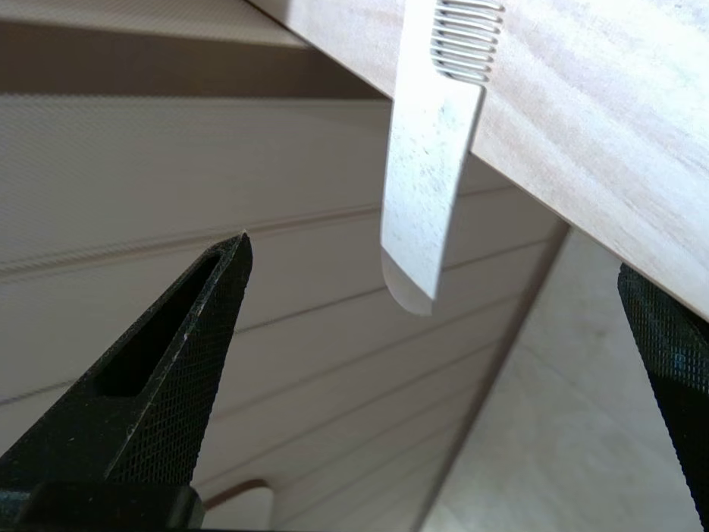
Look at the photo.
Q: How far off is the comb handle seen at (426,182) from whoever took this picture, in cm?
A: 14
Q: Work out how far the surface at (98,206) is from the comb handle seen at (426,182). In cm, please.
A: 34
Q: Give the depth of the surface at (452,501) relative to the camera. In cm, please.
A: 127
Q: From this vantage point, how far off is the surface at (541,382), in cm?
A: 100
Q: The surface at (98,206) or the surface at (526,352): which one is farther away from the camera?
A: surface at (526,352)
